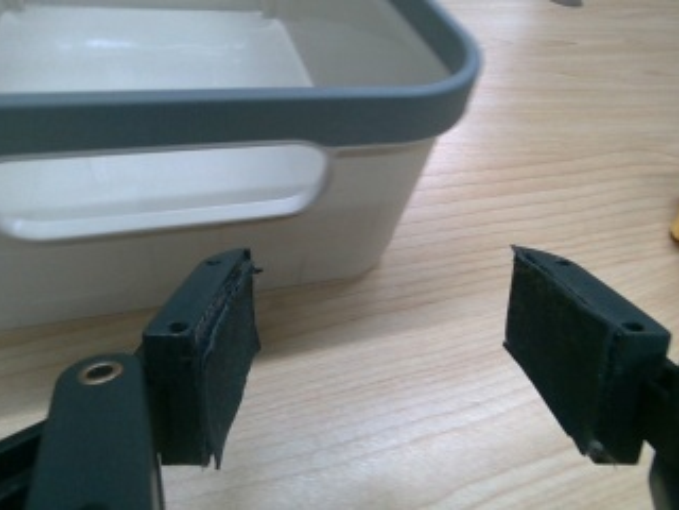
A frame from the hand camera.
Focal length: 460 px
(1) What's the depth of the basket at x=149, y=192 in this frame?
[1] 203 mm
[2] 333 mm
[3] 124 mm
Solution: 1
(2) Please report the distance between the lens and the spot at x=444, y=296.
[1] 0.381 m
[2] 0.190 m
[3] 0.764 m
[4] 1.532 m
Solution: 2
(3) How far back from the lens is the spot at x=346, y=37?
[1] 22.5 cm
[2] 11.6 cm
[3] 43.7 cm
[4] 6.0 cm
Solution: 1
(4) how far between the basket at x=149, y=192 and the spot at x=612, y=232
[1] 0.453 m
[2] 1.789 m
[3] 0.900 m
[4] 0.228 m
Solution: 4
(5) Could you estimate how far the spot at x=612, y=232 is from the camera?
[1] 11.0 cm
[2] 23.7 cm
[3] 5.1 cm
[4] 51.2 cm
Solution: 2
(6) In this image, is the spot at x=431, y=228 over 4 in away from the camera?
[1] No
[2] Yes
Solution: 2
